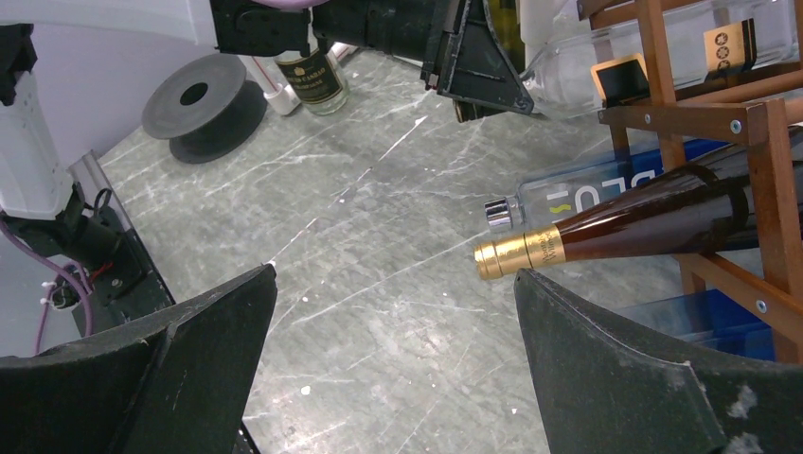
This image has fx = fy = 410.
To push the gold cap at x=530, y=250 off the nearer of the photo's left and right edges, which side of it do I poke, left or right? left
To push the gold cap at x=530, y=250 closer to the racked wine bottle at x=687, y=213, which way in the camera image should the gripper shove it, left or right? right
